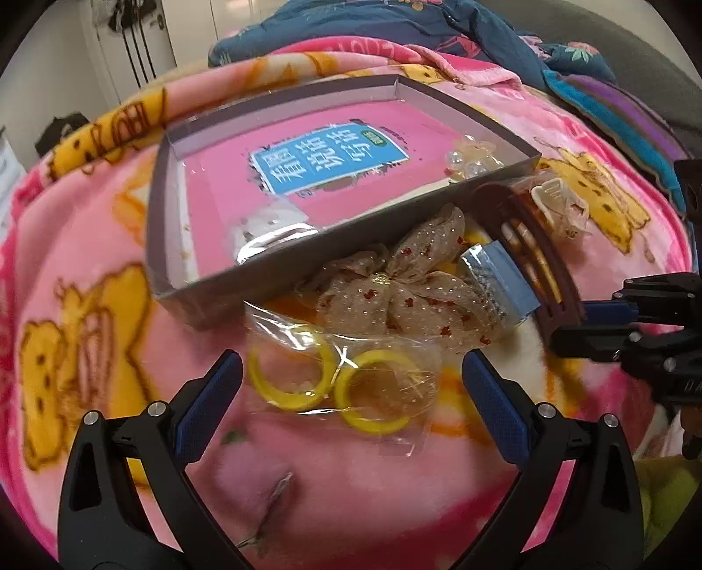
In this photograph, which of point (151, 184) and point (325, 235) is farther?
point (151, 184)

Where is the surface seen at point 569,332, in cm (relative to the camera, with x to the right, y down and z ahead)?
(11.1, 2.7, 10.2)

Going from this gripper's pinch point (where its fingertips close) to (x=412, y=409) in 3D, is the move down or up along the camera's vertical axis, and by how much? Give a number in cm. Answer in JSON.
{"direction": "down", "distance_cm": 1.9}

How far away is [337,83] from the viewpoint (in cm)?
26.6

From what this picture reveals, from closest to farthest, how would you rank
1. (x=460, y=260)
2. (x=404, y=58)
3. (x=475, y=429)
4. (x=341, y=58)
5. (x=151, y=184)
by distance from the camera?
1. (x=475, y=429)
2. (x=460, y=260)
3. (x=151, y=184)
4. (x=341, y=58)
5. (x=404, y=58)

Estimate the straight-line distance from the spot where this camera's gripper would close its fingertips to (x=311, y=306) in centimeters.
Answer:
3.0

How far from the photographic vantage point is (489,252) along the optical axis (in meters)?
0.118

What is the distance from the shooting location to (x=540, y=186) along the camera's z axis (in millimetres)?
153

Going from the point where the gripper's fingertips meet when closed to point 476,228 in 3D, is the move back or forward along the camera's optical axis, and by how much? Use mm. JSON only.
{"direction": "forward", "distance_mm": 44}

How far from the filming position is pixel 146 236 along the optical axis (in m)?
0.118

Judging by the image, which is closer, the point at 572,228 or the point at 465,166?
the point at 572,228

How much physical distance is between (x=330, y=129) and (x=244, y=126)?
0.100m

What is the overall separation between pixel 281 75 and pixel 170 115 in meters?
0.176

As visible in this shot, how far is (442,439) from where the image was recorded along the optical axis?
101mm

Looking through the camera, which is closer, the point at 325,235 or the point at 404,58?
the point at 325,235

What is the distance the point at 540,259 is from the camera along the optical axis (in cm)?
12.9

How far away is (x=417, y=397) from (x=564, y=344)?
86 mm

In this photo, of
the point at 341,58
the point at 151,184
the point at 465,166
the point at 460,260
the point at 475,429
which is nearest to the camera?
the point at 475,429

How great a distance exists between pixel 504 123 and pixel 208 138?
37.6cm

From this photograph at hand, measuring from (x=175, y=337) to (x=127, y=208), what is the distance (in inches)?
6.53

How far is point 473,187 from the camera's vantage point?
151 mm

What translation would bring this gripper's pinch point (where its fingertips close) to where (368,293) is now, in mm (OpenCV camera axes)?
(8, -29, -10)

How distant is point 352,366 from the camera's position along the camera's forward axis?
0.101m

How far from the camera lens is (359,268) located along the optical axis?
132 millimetres

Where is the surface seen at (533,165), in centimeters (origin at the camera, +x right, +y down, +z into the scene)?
(15.8, -9.9, 18.0)

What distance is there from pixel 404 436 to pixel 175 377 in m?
0.121

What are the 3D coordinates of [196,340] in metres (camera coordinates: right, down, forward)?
(-0.086, 0.034, 0.130)
